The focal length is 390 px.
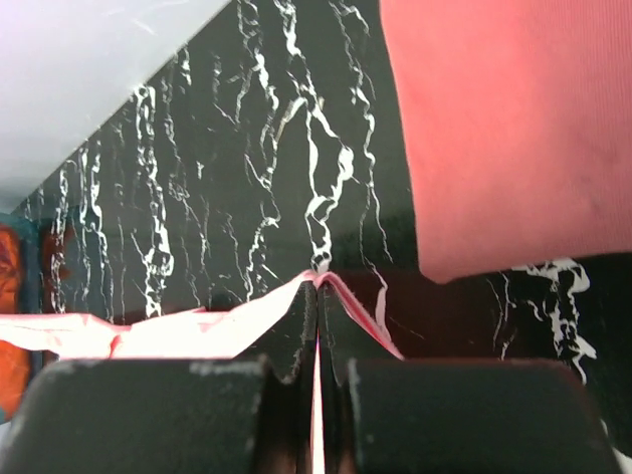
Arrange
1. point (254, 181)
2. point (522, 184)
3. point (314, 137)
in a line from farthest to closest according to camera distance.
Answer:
point (254, 181) > point (314, 137) > point (522, 184)

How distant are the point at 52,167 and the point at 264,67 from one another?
454 mm

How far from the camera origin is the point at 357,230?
243mm

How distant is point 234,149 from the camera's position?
32.4 centimetres

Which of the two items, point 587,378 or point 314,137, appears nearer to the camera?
point 587,378

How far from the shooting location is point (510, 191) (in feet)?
0.378

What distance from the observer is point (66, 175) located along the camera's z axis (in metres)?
0.563

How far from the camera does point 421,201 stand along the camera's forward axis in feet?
0.457

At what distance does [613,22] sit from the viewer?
0.316 feet

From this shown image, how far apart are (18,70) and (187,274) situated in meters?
0.262

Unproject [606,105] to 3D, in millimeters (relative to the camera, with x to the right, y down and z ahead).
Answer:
(73, -33, 97)

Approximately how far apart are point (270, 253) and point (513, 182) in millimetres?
200

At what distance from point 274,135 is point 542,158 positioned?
8.46 inches

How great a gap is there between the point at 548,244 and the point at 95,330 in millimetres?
434

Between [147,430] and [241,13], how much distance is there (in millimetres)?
363

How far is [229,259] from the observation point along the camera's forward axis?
0.320m

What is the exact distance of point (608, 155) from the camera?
9.7cm

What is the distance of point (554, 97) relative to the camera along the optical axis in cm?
10.6

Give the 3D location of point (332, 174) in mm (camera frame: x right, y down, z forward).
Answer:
(11, -41, 258)

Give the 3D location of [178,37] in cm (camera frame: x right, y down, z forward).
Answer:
(-13.0, -18.9, 37.3)

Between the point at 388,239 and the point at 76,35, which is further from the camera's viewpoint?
the point at 76,35

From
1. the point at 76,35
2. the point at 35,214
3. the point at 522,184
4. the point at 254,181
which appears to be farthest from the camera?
the point at 35,214

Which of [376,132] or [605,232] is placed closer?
[605,232]
